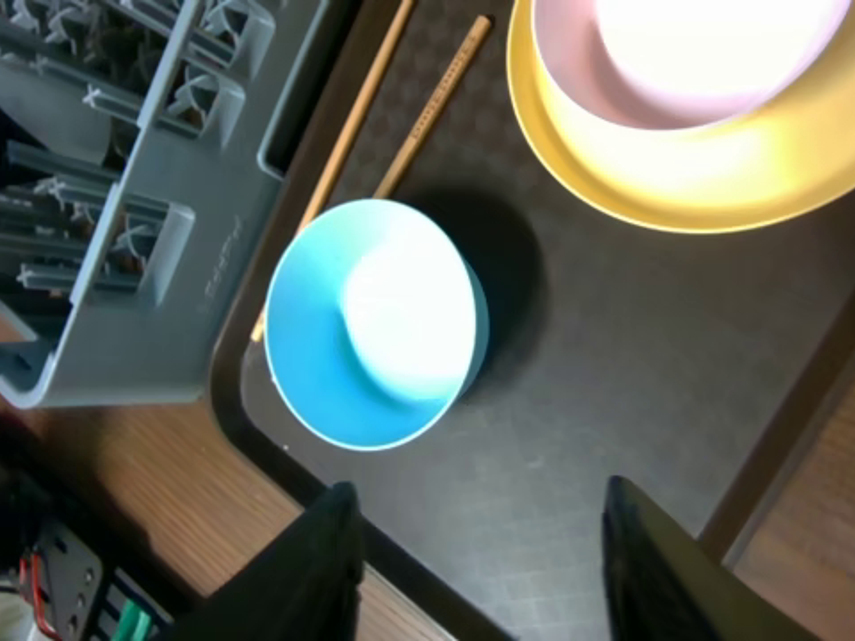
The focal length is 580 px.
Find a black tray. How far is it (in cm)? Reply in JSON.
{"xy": [679, 340], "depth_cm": 26.3}
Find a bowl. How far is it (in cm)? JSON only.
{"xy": [374, 300], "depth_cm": 32.0}
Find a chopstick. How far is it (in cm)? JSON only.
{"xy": [355, 121], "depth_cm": 33.5}
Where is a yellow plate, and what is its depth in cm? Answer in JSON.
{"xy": [738, 175], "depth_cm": 25.0}
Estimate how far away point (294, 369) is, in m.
0.30
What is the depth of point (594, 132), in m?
0.27
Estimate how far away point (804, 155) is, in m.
0.24
